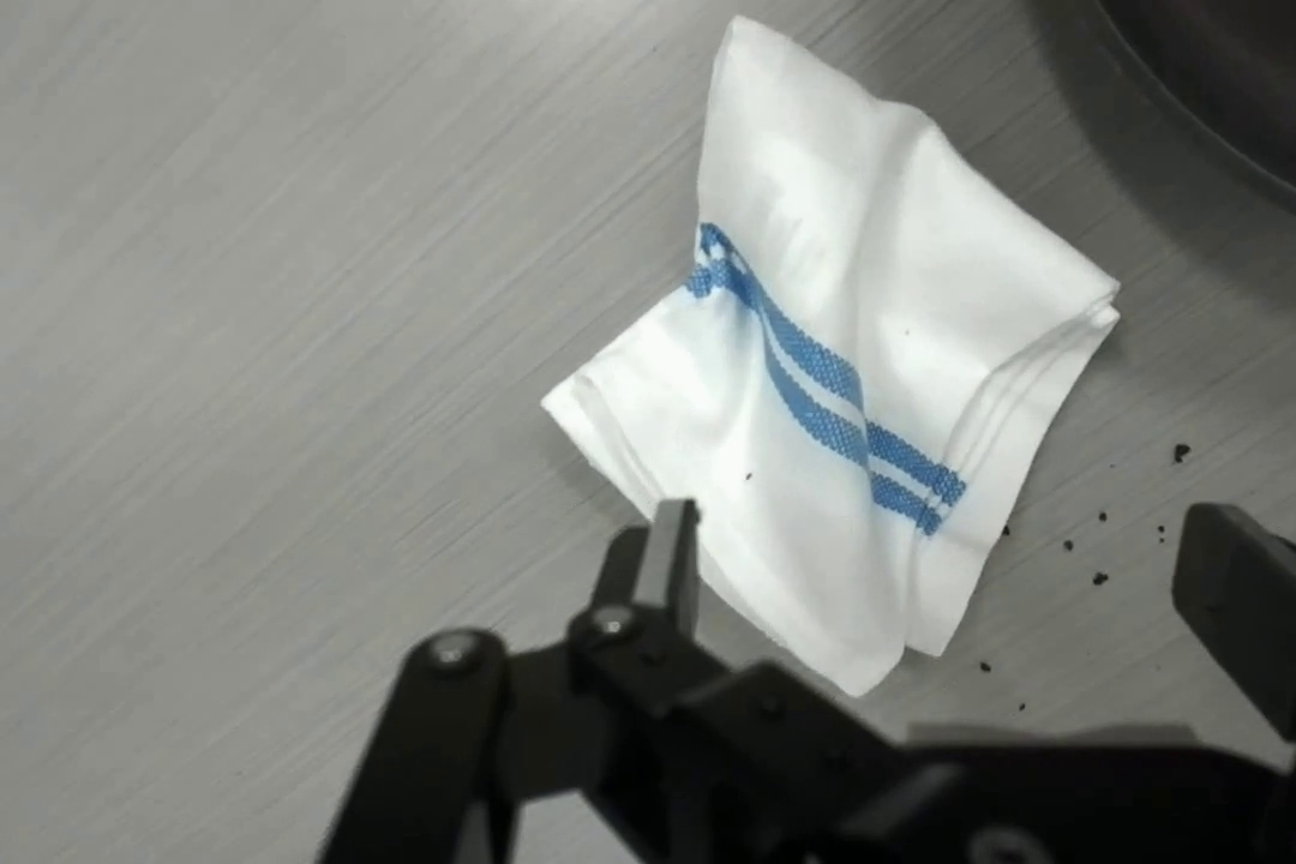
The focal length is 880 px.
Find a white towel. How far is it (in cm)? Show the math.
Pixel: (829, 394)
Endpoints: (709, 584), (943, 135)
Apparent size = sqrt((943 - 709)^2 + (584 - 135)^2) = 506 px
Actual size: about 15.9 cm
Depth = focal length * actual size / apparent size = 880 * 15.9 / 506 = 27.7 cm
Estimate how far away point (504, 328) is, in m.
0.297
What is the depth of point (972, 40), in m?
0.263
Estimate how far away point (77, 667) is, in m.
0.346
